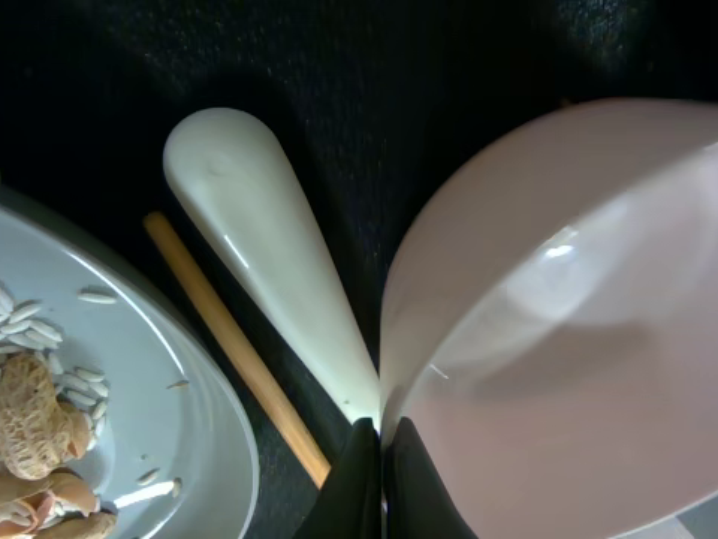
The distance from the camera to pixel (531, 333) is 0.133m.
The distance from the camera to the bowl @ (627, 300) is 0.130m.
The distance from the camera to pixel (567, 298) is 0.128m.
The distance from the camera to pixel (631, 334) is 0.134m.
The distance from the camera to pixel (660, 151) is 0.071m.
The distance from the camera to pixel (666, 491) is 0.126m.
